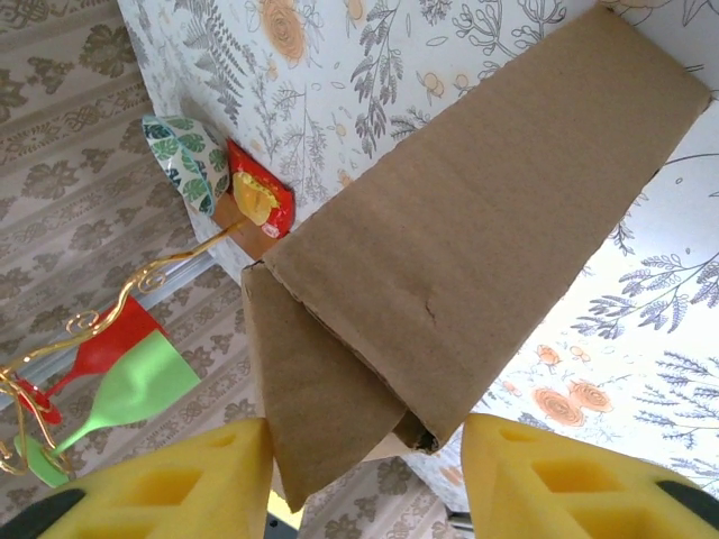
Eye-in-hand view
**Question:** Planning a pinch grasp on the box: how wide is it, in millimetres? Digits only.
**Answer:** 52

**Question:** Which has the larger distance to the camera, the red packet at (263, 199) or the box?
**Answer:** red packet

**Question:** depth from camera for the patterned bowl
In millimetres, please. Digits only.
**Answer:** 434

